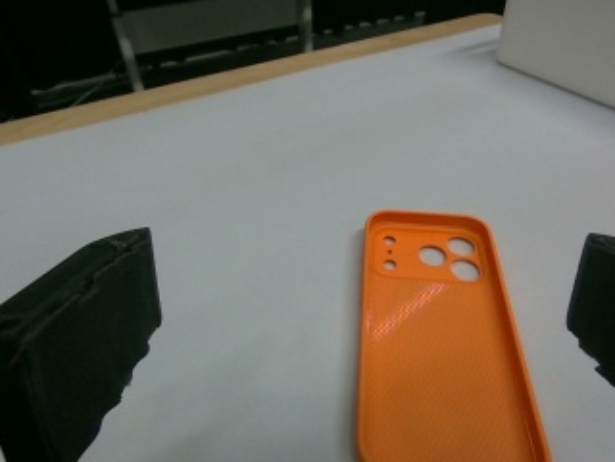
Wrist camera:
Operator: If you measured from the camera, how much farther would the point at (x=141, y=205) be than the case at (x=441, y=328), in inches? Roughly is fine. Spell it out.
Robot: Three inches.
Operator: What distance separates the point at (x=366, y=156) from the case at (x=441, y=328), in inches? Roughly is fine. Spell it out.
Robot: Six inches.
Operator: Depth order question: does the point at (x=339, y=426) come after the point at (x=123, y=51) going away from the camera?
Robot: No.
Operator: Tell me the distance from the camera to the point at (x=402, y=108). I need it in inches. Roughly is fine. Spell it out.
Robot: Fifteen inches.
